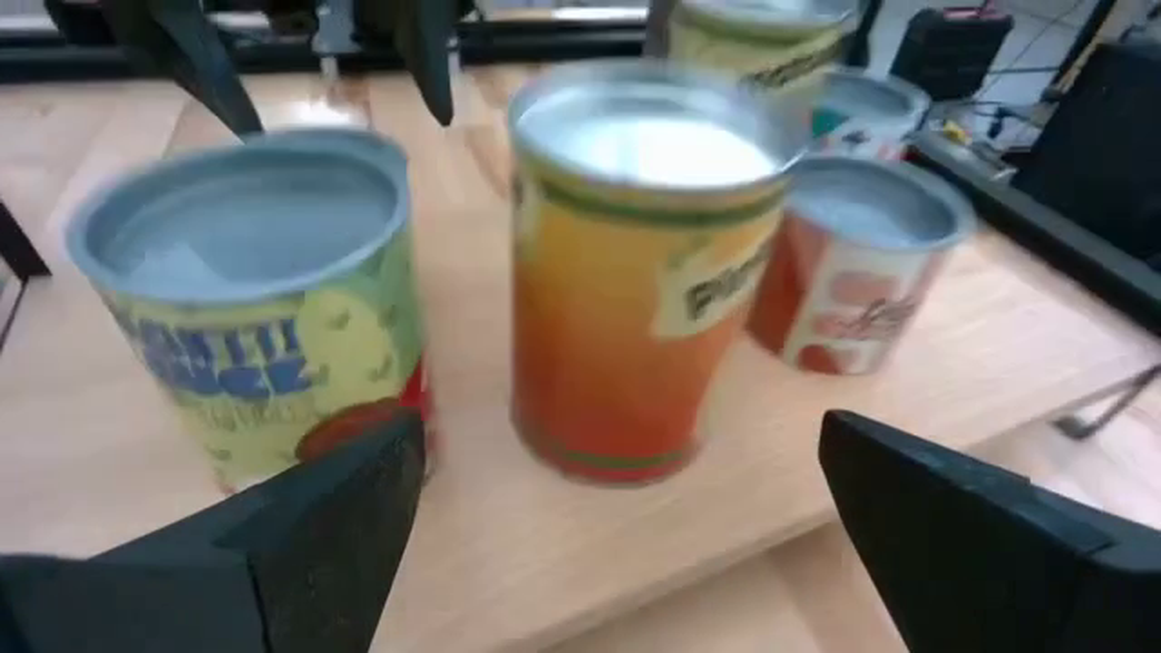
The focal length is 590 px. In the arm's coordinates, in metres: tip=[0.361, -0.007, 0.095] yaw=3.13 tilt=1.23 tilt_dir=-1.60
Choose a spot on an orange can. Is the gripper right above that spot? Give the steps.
Orange can: pixel (626, 272)
Spot straight below the gripper: (602, 595)
Gap right in the image ≈ -0.001 m
Gap up in the image ≈ 0.029 m
Image right, in the arm's axes = (cos(yaw), sin(yaw)) = (cos(3.13), sin(3.13)) = (-1.000, 0.012)
Image up, in the arm's axes = (-sin(yaw), cos(yaw)) = (-0.012, -1.000)
Move = gap right × image right + gap up × image up = -0.001 × (-1.000, 0.012) + 0.029 × (-0.012, -1.000) = (0.001, -0.029) m
Goal = tip + move = (0.361, -0.007) + (0.001, -0.029) = (0.362, -0.036) m
Distance to move = √(0.001² + (-0.029)²) = 0.029 m
Lined up (within 0.02 m)? 0.029 ≥ 0.02, so no
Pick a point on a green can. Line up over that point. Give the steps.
Green can: pixel (254, 309)
Spot straight below the gripper: (602, 595)
Gap right in the image ≈ -0.069 m
Gap up in the image ≈ 0.009 m
Image right, in the arm's axes = (cos(yaw), sin(yaw)) = (cos(3.13), sin(3.13)) = (-1.000, 0.012)
Image up, in the arm's axes = (-sin(yaw), cos(yaw)) = (-0.012, -1.000)
Move = gap right × image right + gap up × image up = -0.069 × (-1.000, 0.012) + 0.009 × (-0.012, -1.000) = (0.069, -0.010) m
Goal = tip + move = (0.361, -0.007) + (0.069, -0.010) = (0.430, -0.017) m
Distance to move = √(0.069² + (-0.010)²) = 0.070 m
Lined up before the move (within 0.02 m)? 0.070 ≥ 0.02, so no
